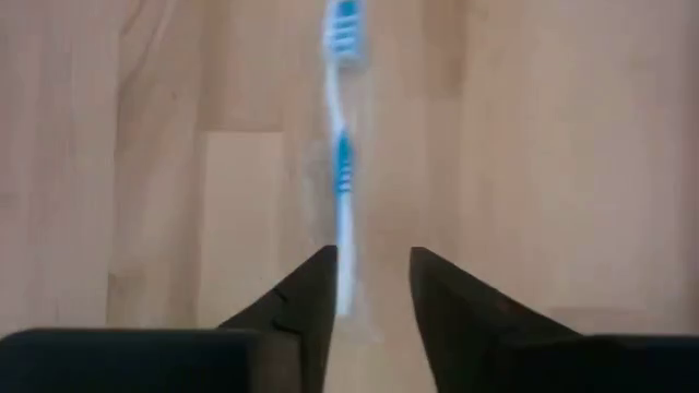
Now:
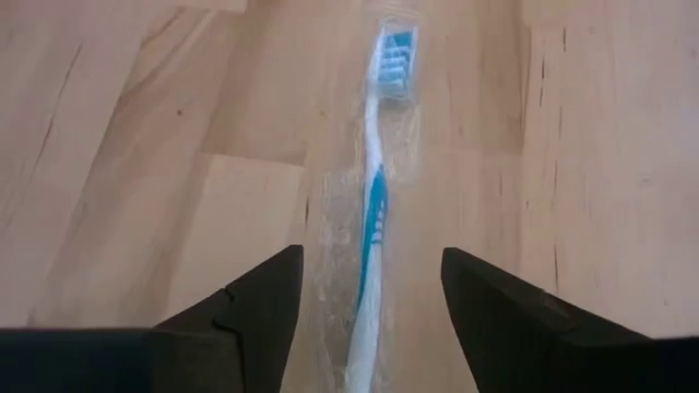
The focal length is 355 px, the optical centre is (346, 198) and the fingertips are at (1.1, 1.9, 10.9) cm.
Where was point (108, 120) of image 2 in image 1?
[115, 115]
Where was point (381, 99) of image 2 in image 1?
[338, 69]
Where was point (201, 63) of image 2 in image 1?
[179, 45]
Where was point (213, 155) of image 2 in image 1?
[208, 133]
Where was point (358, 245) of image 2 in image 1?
[332, 198]
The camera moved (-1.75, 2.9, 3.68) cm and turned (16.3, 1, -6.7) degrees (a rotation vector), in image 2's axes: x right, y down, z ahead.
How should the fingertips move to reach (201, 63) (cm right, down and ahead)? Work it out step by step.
In image 1: (179, 45)
Lens distortion: small
Without the rotation = (179, 45) rotated by (-16.3, -1, 6.7) degrees = (197, 137)
Shift in y = 137 − 63 = 74 px
Pixels from centre = 137 − 198 = -61 px
Depth = (focal length × move down − pixels from centre × move ahead) ÷ shift = (355 × 2.9 − (-61) × 3.68) ÷ 74 = (1029.5 − (-224.48)) ÷ 74 = 1253.98 ÷ 74 = 16.9 cm
Right of the camera = (x − centre x) × depth ÷ focal length = (201 − 346) × 16.9 ÷ 355 = -6.9 cm
Down from the camera = (y − centre y) × depth ÷ focal length = (63 − 198) × 16.9 ÷ 355 = -6.4 cm
Offset = (right, down, depth) − fingertips = (-6.9, -6.4, 16.9) − (1.1, 1.9, 10.9) = (-8.0, -8.3, 6.0) cm
Between the fingers? no
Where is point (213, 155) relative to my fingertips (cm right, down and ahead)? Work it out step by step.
In image 1: (208, 133)
Lens distortion: small
Without the rotation = (208, 133) rotated by (-16.3, -1, 6.7) degrees = (206, 219)
Shift in y = 219 − 155 = 64 px
Pixels from centre = 219 − 198 = 21 px
Depth = (focal length × move down − pixels from centre × move ahead) ÷ shift = (355 × 2.9 − 21 × 3.68) ÷ 64 = (1029.5 − 77.28) ÷ 64 = 952.22 ÷ 64 = 14.9 cm
Right of the camera = (x − centre x) × depth ÷ focal length = (213 − 346) × 14.9 ÷ 355 = -5.6 cm
Down from the camera = (y − centre y) × depth ÷ focal length = (155 − 198) × 14.9 ÷ 355 = -1.8 cm
Offset = (right, down, depth) − fingertips = (-5.6, -1.8, 14.9) − (1.1, 1.9, 10.9) = (-6.7, -3.7, 4.0) cm
Between the fingers? no
